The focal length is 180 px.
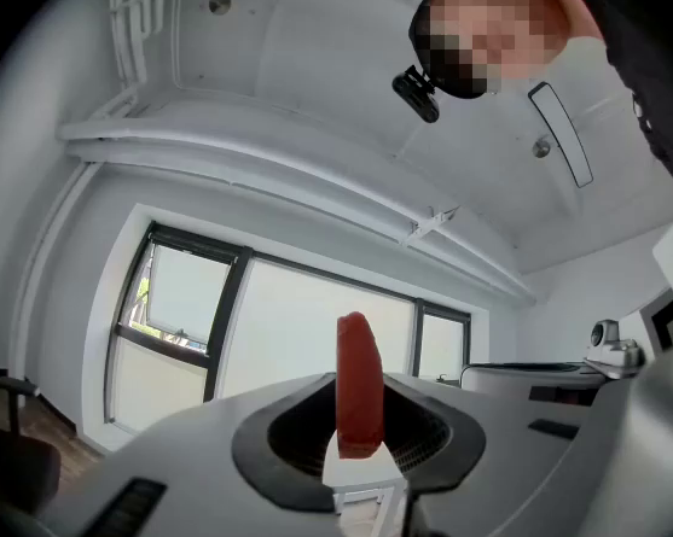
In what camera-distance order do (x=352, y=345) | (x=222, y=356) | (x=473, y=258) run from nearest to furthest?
(x=352, y=345) < (x=222, y=356) < (x=473, y=258)

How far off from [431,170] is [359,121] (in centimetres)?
90.3

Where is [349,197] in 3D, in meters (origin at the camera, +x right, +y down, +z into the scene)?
(0.075, -0.428, 1.057)

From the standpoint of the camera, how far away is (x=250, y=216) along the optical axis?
117.2cm

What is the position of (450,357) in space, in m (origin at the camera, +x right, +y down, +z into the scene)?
(1.261, 0.997, 1.665)

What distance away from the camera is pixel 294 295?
4.704ft

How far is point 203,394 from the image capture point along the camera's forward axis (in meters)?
0.954

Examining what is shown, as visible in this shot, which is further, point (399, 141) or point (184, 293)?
point (399, 141)

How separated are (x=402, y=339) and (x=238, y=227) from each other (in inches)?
65.21

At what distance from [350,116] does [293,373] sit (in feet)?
7.463

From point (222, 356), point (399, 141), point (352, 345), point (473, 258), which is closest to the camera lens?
point (352, 345)

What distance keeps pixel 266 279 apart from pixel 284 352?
23.02 inches

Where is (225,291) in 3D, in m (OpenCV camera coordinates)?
(-0.798, 0.154, 1.210)

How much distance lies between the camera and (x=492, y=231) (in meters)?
1.961

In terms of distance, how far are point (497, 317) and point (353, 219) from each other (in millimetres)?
2124

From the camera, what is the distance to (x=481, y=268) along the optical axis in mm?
1327

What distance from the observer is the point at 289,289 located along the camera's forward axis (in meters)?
1.437

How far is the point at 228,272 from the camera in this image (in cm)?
128.3

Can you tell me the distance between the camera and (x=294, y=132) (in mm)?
1414

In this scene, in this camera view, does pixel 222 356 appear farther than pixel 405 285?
No

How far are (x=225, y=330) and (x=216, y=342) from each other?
0.102m

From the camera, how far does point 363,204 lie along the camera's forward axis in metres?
1.077
